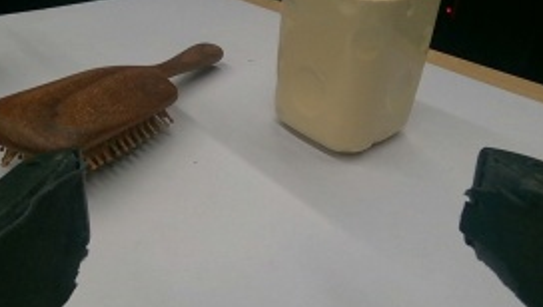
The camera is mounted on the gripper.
the spot at (480, 44) distance from lens	68.3 inches
nearest to cam (the spot at (512, 240)|the spot at (124, 138))	the spot at (512, 240)
est. distance the spot at (198, 296) to the spot at (512, 240)	6.2 inches
distance from the spot at (498, 238) to the spot at (452, 300)	5.9 inches
range to the spot at (198, 296)	8.0 inches
greater camera distance (the spot at (452, 300), the spot at (498, 238))	the spot at (452, 300)
